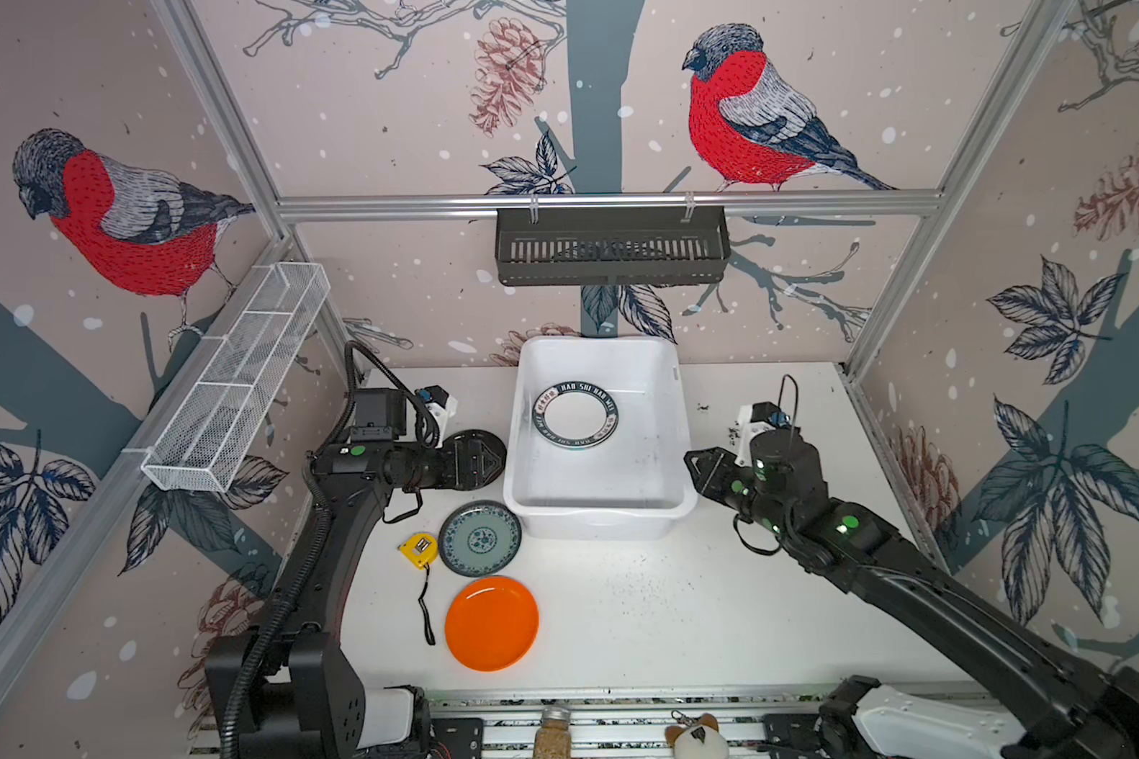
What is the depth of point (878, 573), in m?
0.50
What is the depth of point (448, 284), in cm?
109.5
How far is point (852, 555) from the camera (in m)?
0.52
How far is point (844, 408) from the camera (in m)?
1.17
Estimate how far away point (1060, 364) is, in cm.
71.0
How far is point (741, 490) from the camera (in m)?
0.65
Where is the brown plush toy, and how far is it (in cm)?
(700, 749), 71.7 cm
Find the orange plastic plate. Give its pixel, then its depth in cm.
(491, 624), 84.8 cm
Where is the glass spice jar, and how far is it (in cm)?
(554, 733), 71.9 cm
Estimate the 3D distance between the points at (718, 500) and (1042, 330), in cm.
52.5
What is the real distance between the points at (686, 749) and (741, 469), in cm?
40.0
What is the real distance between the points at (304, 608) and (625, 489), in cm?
66.9
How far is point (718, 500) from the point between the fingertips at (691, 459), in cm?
10.4
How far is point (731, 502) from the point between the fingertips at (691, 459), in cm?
11.0
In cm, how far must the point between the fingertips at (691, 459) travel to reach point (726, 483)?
11.1
